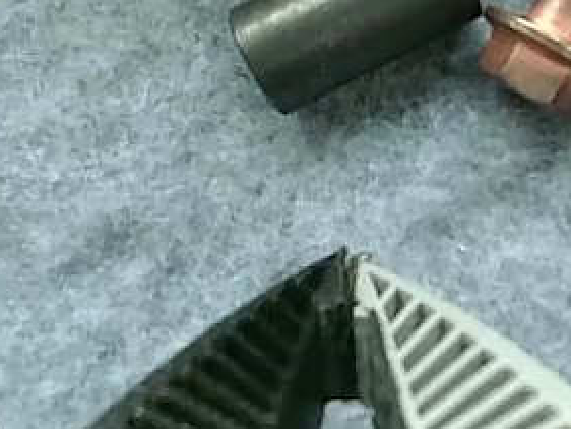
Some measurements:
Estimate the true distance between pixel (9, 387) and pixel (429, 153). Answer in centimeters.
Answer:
7.6 cm.
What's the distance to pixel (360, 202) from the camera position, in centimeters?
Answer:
14.2 cm.
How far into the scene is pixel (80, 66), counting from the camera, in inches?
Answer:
6.1 in.
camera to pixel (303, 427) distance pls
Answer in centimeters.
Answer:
11.0 cm.
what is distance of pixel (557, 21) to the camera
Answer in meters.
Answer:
0.123 m.
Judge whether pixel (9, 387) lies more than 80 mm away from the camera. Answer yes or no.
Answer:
Yes.
